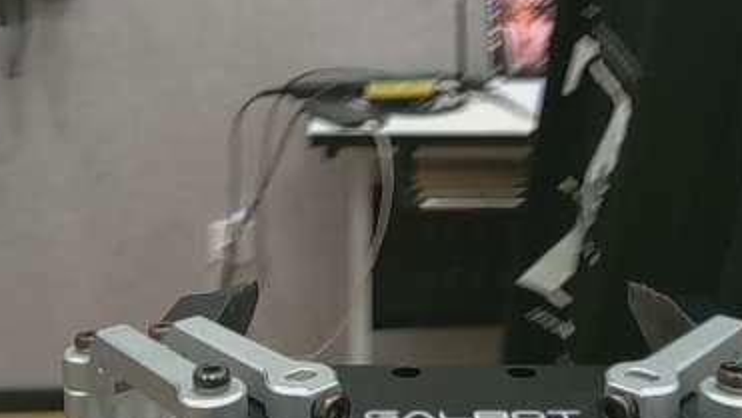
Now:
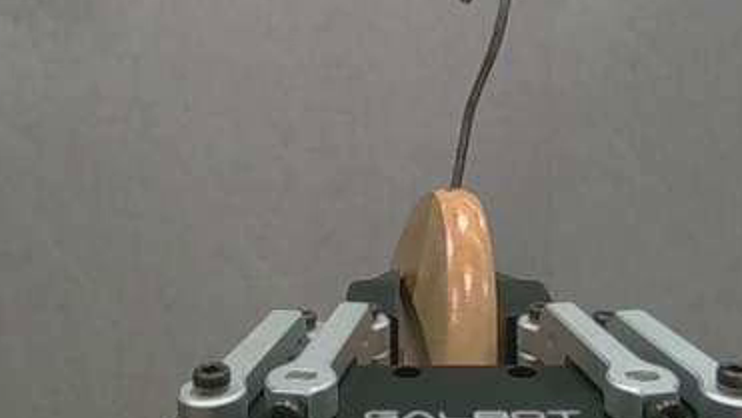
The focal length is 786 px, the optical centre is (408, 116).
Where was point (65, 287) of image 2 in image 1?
out of view
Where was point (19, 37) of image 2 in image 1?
out of view
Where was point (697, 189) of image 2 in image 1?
out of view
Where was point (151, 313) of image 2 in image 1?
out of view
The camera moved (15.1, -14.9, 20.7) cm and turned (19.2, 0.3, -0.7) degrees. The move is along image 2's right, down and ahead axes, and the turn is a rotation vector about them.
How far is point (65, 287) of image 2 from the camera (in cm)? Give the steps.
Match in image 1: out of view, so can't triangulate
Depth ~ 136.9 cm
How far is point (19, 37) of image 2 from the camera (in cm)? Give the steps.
Match in image 1: out of view, so can't triangulate
Depth ~ 142.5 cm
